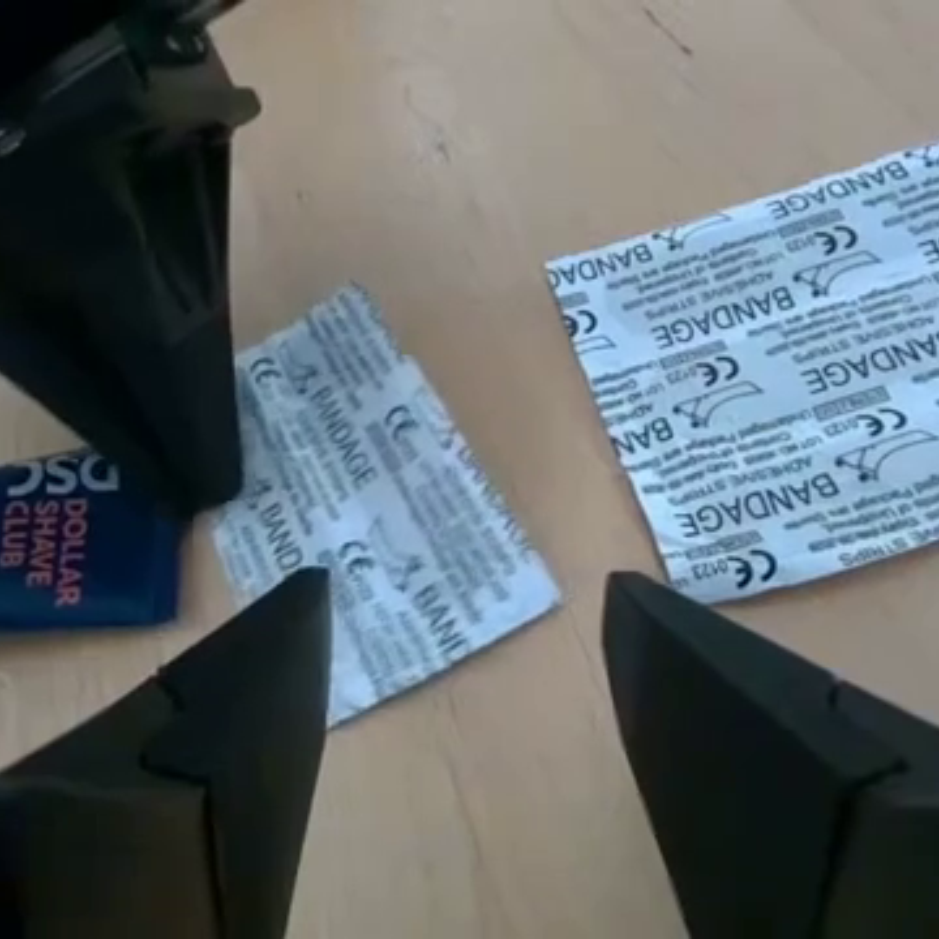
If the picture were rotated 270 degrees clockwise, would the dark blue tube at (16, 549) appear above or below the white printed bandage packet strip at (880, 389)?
below
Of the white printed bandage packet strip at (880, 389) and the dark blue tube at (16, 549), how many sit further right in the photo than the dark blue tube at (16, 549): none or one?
one
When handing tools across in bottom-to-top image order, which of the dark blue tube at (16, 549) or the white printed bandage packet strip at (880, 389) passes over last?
the white printed bandage packet strip
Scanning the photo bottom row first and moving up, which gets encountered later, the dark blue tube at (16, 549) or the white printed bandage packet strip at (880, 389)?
the white printed bandage packet strip
